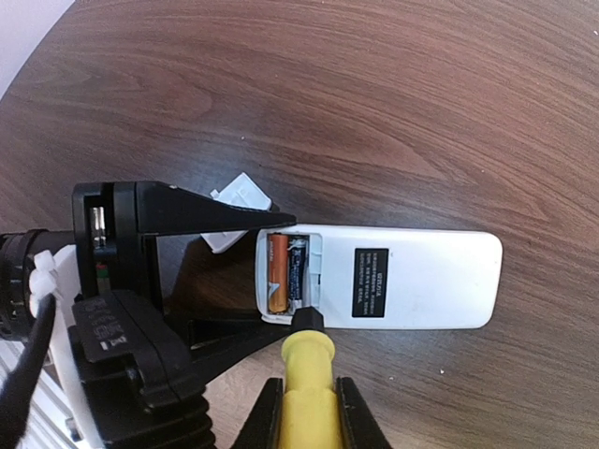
Q1. Tell me the distance between the camera and the flat white plastic remote control at (412, 271). Report lengths in cm. Roughly is fine. Answer in JSON.
A1. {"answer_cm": 15}

Q2. Give me the direct distance from the flat white plastic remote control at (412, 271) to the point at (499, 168). Report lengths in cm. Roughly is fine. Answer in JSON.
A2. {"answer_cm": 11}

Q3. Say which is nearer to the lens: the point at (253, 56) or the point at (282, 256). Answer in JSON.
A3. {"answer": "point at (282, 256)"}

Q4. The point at (499, 168) and the point at (130, 39): which of them is farther from the lens? Answer in JSON.
A4. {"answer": "point at (130, 39)"}

Q5. Depth of the point at (457, 411) from the viewer in cm? Roughly is fine. Answer in JSON.
A5. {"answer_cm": 15}

Q6. What's the range from the camera to the point at (509, 304) in cm? Roughly is fine. Answer in JSON.
A6. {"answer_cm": 16}

Q7. What depth would a depth sensor at the camera report for the point at (369, 186) in cm? Roughly is fine. Answer in JSON.
A7. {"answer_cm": 20}

